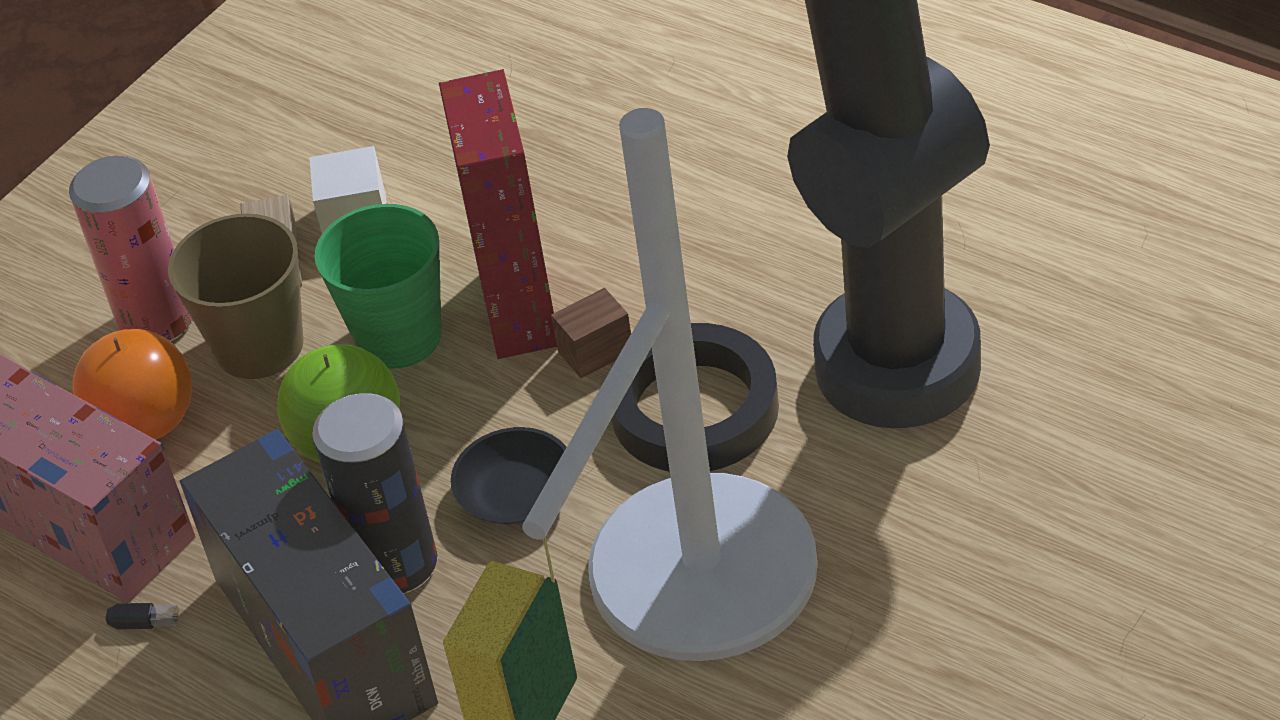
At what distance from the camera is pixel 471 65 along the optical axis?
1907 mm

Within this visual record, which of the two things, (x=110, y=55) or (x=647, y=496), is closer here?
(x=647, y=496)

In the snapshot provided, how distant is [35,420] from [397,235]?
272 millimetres

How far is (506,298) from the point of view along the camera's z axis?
1659 mm

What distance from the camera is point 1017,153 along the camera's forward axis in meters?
1.781

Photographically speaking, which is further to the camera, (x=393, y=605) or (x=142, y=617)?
(x=142, y=617)

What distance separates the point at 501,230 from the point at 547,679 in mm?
374

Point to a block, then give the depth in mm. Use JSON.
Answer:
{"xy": [591, 332], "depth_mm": 1656}

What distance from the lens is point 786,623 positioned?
4.975ft

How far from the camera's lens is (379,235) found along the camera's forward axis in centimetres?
169.9

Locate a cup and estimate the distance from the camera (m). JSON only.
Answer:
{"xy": [238, 274], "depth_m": 1.723}

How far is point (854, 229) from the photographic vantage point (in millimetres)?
1507

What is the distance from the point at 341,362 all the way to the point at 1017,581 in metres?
0.441

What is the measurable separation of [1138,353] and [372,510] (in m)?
0.504

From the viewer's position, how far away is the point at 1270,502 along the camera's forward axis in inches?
61.00

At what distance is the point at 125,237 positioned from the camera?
1.661 meters

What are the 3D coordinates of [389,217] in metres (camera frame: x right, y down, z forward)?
(-0.165, -0.094, 1.690)

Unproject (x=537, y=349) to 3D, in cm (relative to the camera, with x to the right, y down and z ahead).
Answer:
(-6.8, -0.7, 169.7)

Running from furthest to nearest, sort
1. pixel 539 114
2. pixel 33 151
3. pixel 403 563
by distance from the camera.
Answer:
pixel 33 151, pixel 539 114, pixel 403 563
